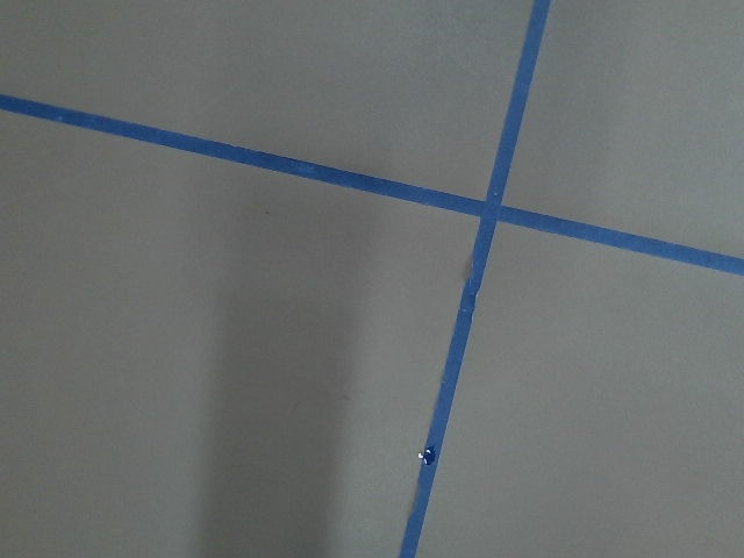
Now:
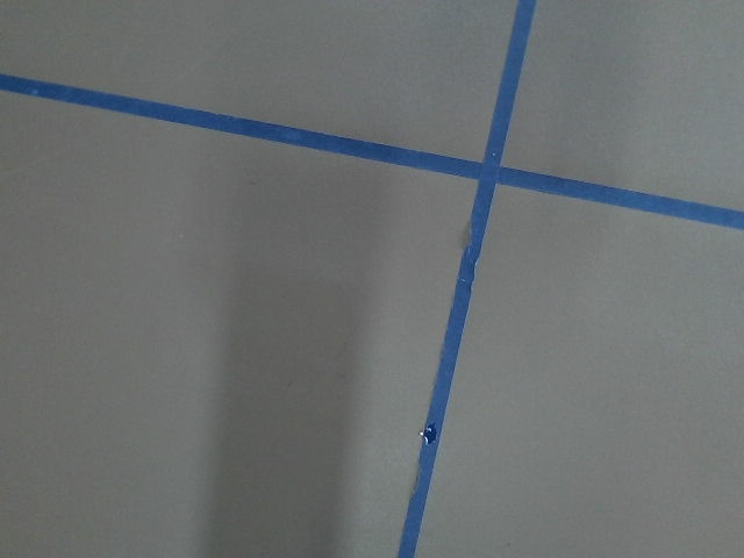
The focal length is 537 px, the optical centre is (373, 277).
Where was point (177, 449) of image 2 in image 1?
[184, 465]
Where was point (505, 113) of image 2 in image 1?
[506, 156]
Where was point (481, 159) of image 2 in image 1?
[483, 198]
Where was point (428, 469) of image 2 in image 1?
[426, 489]
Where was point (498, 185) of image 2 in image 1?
[498, 222]
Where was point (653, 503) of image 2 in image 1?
[637, 525]
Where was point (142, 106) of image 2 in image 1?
[164, 136]
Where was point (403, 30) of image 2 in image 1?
[414, 76]
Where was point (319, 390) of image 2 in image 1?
[324, 411]
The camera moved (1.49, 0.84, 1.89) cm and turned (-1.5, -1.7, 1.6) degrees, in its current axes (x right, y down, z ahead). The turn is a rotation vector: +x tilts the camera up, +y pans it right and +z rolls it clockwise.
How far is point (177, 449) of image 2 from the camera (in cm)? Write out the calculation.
Match in image 1: (184, 465)
Lens distortion: small
Without the rotation = (184, 465) rotated by (1.5, 1.7, -1.6) degrees = (208, 452)
Parallax in x = 208 − 177 = 31 px
Pixels from centre = 208 − 373 = -165 px
Depth = (focal length × move right − pixels from centre × move ahead) ÷ parallax = (537 × 1.49 − (-165) × 1.89) ÷ 31 = (800.13 − (-311.85)) ÷ 31 = 1111.98 ÷ 31 = 35.9 cm
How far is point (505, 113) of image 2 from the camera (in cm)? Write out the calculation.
Match in image 1: (506, 156)
Lens distortion: small
Without the rotation = (506, 156) rotated by (1.5, 1.7, -1.6) degrees = (520, 136)
Parallax in y = 136 − 113 = 23 px
Pixels from centre = 136 − 277 = -141 px
Depth = (focal length × move down − pixels from centre × move ahead) ÷ parallax = (537 × 0.84 − (-141) × 1.89) ÷ 23 = (451.08 − (-266.49)) ÷ 23 = 717.57 ÷ 23 = 31.2 cm
